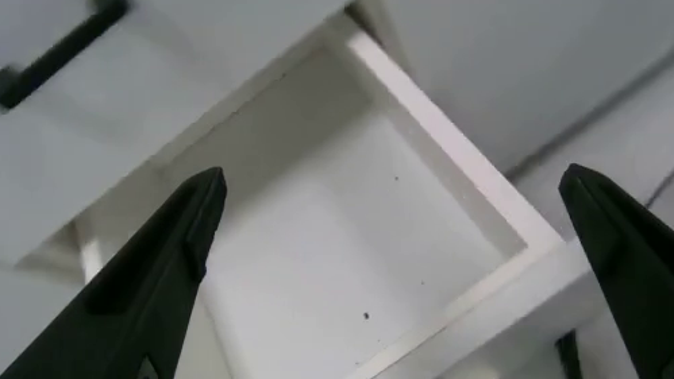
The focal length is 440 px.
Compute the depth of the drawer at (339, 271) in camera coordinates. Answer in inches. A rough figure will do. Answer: 18
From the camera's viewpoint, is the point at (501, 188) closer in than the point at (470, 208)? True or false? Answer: True.
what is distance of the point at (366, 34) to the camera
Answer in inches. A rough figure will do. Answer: 15
